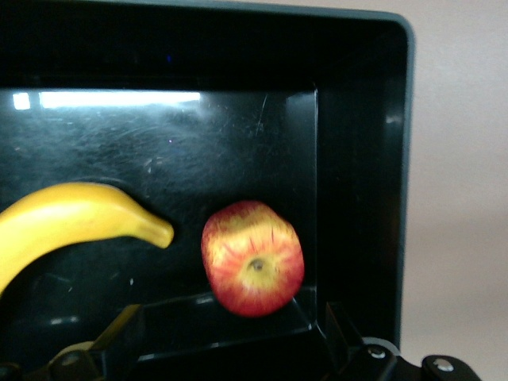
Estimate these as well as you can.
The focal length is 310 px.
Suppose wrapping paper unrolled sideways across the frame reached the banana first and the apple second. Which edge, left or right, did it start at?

left

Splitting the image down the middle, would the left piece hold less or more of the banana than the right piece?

more

